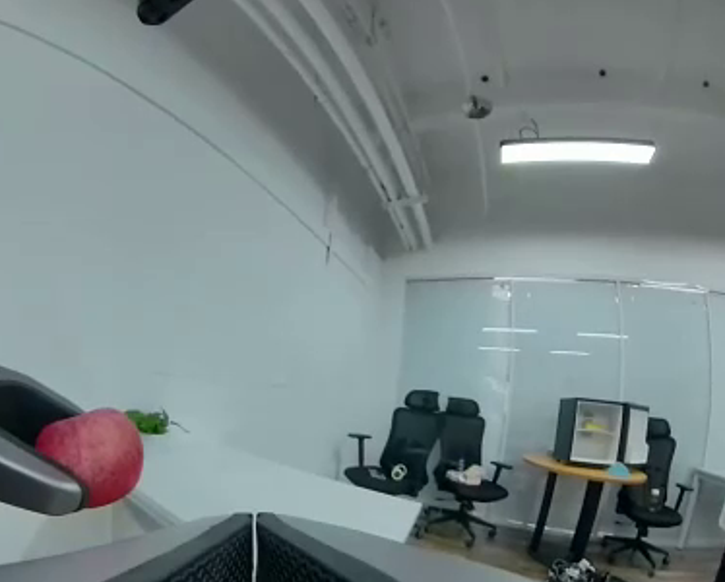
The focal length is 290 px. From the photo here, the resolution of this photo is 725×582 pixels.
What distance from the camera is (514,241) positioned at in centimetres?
314.7

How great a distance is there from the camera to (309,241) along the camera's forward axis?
200.8cm

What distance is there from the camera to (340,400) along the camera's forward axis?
2.332 m

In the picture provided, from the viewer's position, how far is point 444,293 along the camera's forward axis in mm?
3224

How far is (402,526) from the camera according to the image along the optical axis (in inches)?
24.83

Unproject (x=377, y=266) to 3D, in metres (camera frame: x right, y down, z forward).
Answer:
(0.159, -0.262, 3.320)

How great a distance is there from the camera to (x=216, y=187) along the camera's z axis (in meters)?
1.258

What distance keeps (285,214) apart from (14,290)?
57.36 inches

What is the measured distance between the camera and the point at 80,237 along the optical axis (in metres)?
0.665

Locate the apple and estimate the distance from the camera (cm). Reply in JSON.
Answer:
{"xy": [92, 456], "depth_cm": 10.3}

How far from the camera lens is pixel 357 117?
1.838m

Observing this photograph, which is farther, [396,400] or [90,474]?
[396,400]

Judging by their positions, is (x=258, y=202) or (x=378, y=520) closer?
(x=378, y=520)

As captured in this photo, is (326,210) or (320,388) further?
(326,210)

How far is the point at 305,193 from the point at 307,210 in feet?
0.404

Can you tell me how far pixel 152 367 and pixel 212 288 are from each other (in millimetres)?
452

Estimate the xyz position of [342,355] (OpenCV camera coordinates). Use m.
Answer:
(-0.154, 0.527, 2.393)

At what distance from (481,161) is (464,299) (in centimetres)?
131.3
